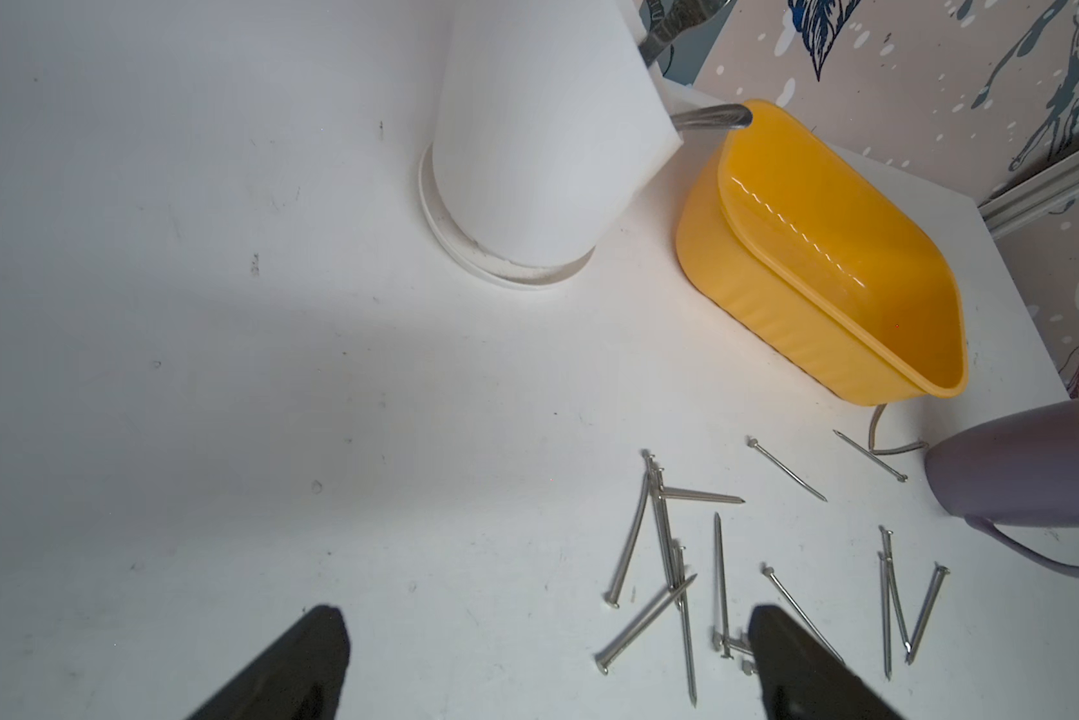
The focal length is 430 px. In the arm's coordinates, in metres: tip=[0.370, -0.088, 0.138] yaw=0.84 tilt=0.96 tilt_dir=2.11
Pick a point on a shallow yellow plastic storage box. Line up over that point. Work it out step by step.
Shallow yellow plastic storage box: at (801, 251)
Going straight down, the gripper lands at: (448, 606)
Error right in the picture ≈ 0.301 m
Error up in the picture ≈ 0.277 m
Picture right, in the arm's axes = (cos(yaw), sin(yaw)) = (cos(0.84), sin(0.84)) = (0.667, 0.745)
Picture up, in the arm's axes = (-sin(yaw), cos(yaw)) = (-0.745, 0.667)
Move = error right · picture right + error up · picture up = 0.301 · (0.667, 0.745) + 0.277 · (-0.745, 0.667) = (-0.006, 0.409) m
Target = tip + move = (0.370, -0.088) + (-0.006, 0.409) = (0.364, 0.321) m
Length of the move = √((-0.006)² + 0.409²) = 0.409 m
Lined up before moving (within 0.02 m)? 0.409 ≥ 0.02, so no
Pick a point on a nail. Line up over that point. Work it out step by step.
Nail: at (754, 441)
Going straight down, the gripper lands at: (448, 606)
Error right in the picture ≈ 0.203 m
Error up in the picture ≈ 0.094 m
Picture right, in the arm's axes = (cos(yaw), sin(yaw)) = (cos(0.84), sin(0.84)) = (0.667, 0.745)
Picture up, in the arm's axes = (-sin(yaw), cos(yaw)) = (-0.745, 0.667)
Move = error right · picture right + error up · picture up = 0.203 · (0.667, 0.745) + 0.094 · (-0.745, 0.667) = (0.065, 0.214) m
Target = tip + move = (0.370, -0.088) + (0.065, 0.214) = (0.435, 0.126) m
Length of the move = √(0.065² + 0.214²) = 0.224 m
Lined up before moving (within 0.02 m)? 0.224 ≥ 0.02, so no
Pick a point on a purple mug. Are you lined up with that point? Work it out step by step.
Purple mug: at (1050, 465)
Going straight down, the gripper lands at: (448, 606)
Error right in the picture ≈ 0.391 m
Error up in the picture ≈ 0.078 m
Picture right, in the arm's axes = (cos(yaw), sin(yaw)) = (cos(0.84), sin(0.84)) = (0.667, 0.745)
Picture up, in the arm's axes = (-sin(yaw), cos(yaw)) = (-0.745, 0.667)
Move = error right · picture right + error up · picture up = 0.391 · (0.667, 0.745) + 0.078 · (-0.745, 0.667) = (0.203, 0.343) m
Target = tip + move = (0.370, -0.088) + (0.203, 0.343) = (0.573, 0.255) m
Length of the move = √(0.203² + 0.343²) = 0.399 m
Lined up (within 0.02 m)? 0.399 ≥ 0.02, so no
